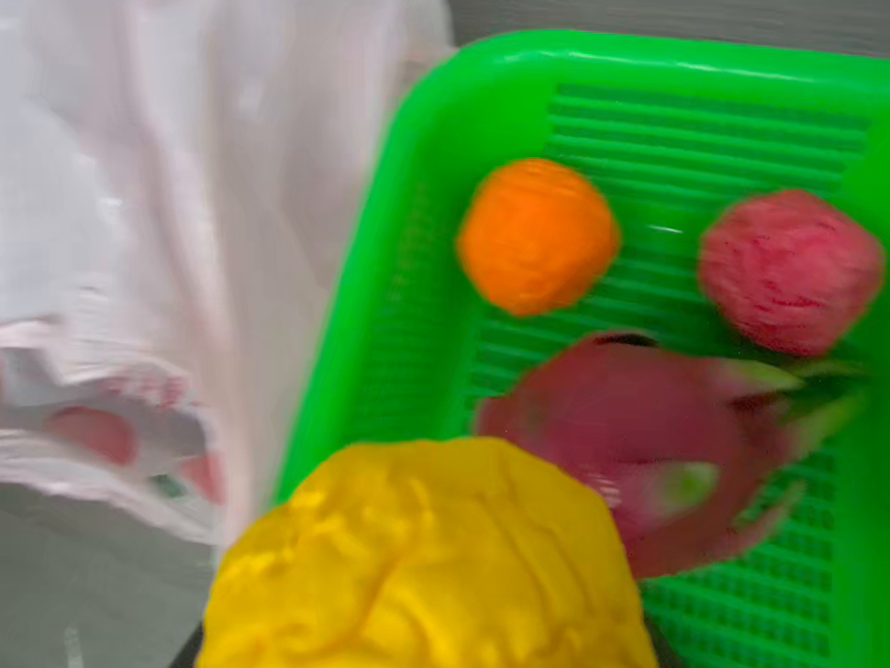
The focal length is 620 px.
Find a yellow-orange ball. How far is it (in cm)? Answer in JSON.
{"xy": [537, 246], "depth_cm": 27.8}
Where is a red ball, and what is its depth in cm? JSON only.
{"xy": [787, 257], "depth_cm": 26.1}
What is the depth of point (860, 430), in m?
0.279
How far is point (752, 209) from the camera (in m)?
0.276
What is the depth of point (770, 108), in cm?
26.7
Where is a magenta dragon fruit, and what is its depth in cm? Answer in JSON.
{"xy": [672, 429], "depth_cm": 22.0}
